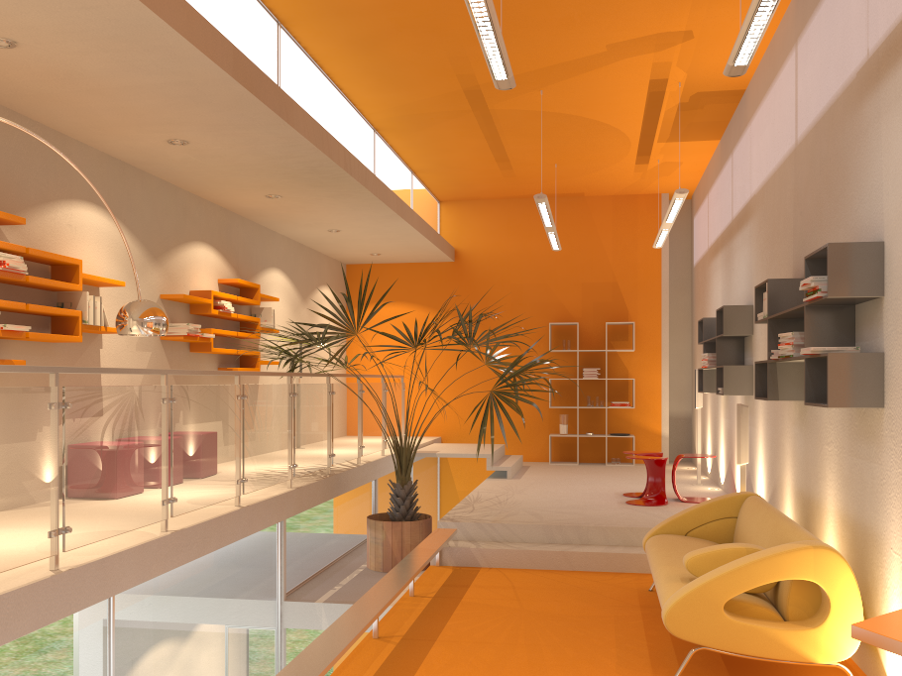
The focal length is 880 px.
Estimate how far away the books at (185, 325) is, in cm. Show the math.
Edge pixels: (169, 325), (201, 325)
Physical span ~ 28.2 cm
Apparent span = 201 - 169 = 32 px
Depth = focal length * physical span / apparent span = 880 * 28.2 / 32 = 775.5 cm
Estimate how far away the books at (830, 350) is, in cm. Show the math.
Edge pixels: (800, 351), (859, 349)
Physical span ~ 29.8 cm
Apparent span = sqrt((859 - 800)**2 + (351 - 349)**2) = 59 px
Depth = focal length * physical span / apparent span = 880 * 29.8 / 59 = 444.5 cm
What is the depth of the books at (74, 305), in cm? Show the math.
Edge pixels: (57, 305), (92, 305)
Physical span ~ 24.5 cm
Apparent span = 92 - 57 = 35 px
Depth = focal length * physical span / apparent span = 880 * 24.5 / 35 = 616.0 cm
